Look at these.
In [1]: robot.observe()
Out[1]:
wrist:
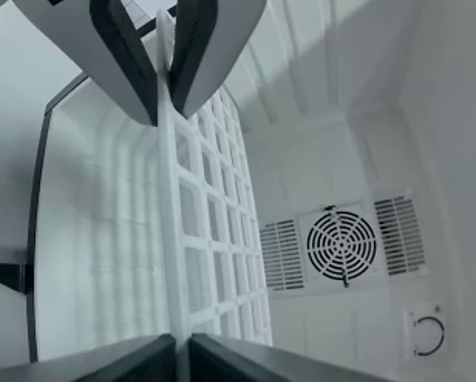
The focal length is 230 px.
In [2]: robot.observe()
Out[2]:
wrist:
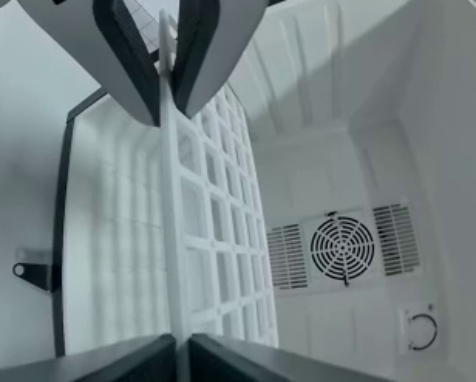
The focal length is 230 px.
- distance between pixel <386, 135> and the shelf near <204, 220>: 327 mm
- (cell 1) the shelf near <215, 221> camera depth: 152 mm
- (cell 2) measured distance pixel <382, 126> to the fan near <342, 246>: 189 mm
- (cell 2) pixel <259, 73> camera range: 245 mm
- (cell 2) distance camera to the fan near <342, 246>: 301 mm
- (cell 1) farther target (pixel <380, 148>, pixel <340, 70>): pixel <380, 148>
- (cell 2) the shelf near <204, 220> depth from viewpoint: 133 mm
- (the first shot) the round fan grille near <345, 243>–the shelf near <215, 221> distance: 193 mm
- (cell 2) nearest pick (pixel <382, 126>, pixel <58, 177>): pixel <58, 177>
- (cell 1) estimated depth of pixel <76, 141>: 237 mm
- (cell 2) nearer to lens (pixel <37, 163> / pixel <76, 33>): pixel <76, 33>
